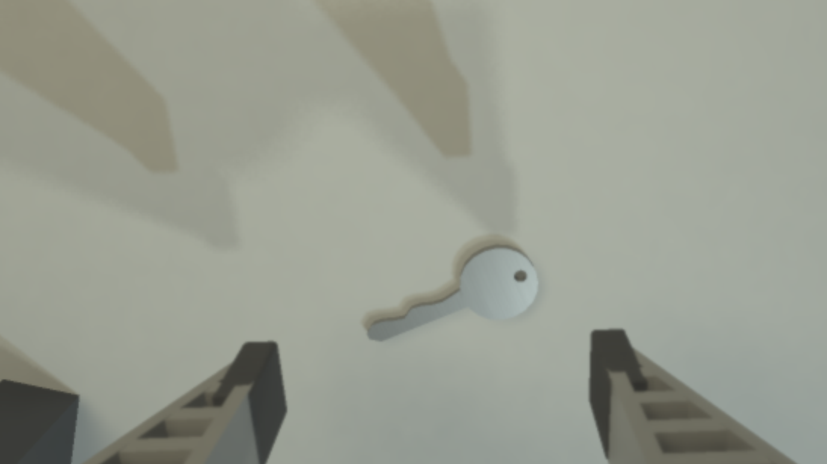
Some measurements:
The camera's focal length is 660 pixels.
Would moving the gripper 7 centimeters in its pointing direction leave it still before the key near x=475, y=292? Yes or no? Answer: no
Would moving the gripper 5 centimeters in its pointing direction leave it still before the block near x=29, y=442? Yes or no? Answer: no
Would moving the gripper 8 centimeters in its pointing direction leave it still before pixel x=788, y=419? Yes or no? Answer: no
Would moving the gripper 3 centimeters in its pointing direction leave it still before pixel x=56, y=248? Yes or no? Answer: yes
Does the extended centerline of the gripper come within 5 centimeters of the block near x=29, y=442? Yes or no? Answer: no
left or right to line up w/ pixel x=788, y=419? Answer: right
